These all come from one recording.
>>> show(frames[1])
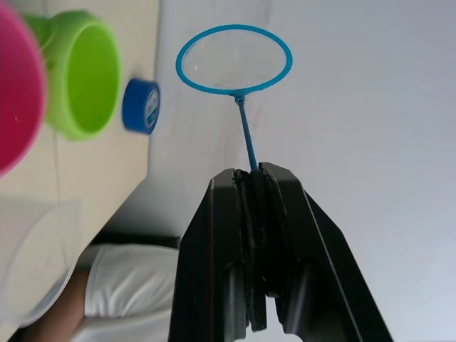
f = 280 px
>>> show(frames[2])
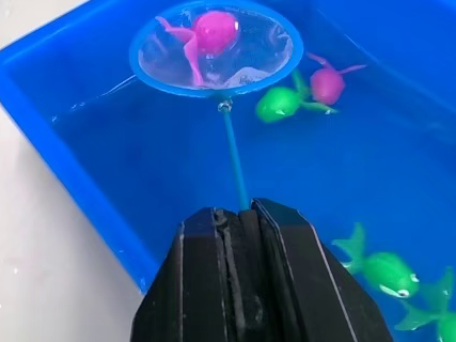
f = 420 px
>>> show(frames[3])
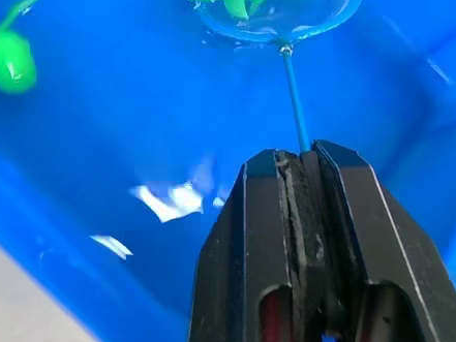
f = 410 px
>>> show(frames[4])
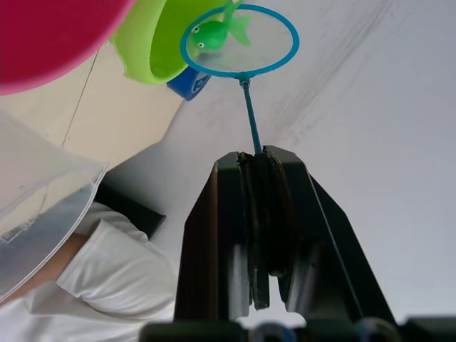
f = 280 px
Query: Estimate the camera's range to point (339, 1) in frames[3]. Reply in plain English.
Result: 17.3 centimeters or so.
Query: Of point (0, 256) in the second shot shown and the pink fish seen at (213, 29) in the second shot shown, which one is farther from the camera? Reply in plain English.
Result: Probably point (0, 256) in the second shot shown.
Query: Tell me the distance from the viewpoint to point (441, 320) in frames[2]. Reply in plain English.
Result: Somewhere near 16.6 centimeters.
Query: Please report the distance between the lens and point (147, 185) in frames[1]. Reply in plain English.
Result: Estimated at 73.4 centimeters.
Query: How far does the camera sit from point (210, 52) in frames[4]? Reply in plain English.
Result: 17.7 centimeters, roughly.
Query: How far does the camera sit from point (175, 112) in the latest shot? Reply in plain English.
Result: Around 75.0 centimeters.
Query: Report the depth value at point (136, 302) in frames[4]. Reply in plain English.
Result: Depth: 68.9 centimeters.
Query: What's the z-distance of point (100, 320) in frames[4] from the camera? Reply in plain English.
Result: Looks like 66.0 centimeters.
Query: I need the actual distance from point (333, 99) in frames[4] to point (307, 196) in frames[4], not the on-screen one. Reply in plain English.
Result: About 67.3 centimeters.
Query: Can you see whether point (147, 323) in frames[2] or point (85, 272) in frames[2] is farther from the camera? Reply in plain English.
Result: Point (85, 272) in frames[2] is further.
